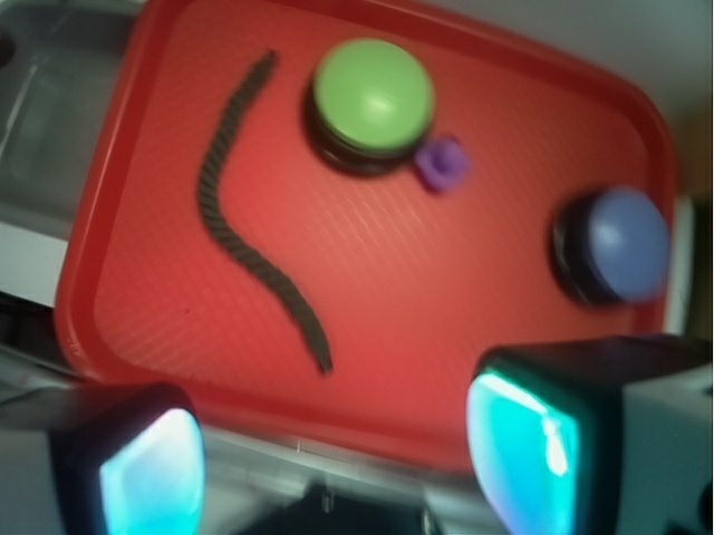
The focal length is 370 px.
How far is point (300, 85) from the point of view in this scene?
9.76 inches

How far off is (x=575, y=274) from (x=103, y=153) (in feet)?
1.041

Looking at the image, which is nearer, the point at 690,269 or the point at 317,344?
the point at 317,344

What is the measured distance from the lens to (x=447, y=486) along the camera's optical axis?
8.92 inches

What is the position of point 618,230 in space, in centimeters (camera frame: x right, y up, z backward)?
(18.4, 2.8, -23.0)

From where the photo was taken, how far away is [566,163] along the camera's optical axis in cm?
26.7

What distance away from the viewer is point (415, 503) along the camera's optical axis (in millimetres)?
219

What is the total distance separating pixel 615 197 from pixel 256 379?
26.3cm

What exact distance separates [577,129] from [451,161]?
0.128m

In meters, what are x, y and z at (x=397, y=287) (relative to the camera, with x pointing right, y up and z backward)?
(0.039, -0.009, -0.244)

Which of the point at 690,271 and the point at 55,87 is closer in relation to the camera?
the point at 55,87

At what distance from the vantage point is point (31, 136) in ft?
0.754

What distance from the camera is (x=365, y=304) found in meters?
0.241

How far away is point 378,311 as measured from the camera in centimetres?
24.2

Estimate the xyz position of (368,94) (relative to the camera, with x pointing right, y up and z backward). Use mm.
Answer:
(17, 104, -212)

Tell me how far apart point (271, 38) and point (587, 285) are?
0.906ft

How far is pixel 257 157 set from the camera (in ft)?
0.791

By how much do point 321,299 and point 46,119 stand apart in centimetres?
22.4

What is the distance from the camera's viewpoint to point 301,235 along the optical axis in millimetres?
240

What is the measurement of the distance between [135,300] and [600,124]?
0.363 m
